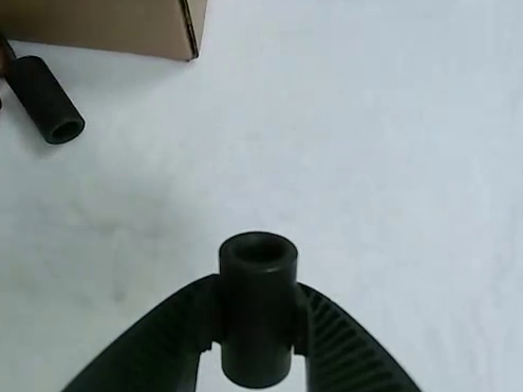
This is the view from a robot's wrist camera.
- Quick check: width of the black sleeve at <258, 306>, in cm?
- That'd be about 2.1 centimeters.
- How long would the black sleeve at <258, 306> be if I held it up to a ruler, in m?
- 0.044 meters, roughly.
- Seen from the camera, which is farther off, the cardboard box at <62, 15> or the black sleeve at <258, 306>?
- Farther: the cardboard box
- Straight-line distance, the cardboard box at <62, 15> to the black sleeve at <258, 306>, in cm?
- My estimate is 15.7 centimeters.
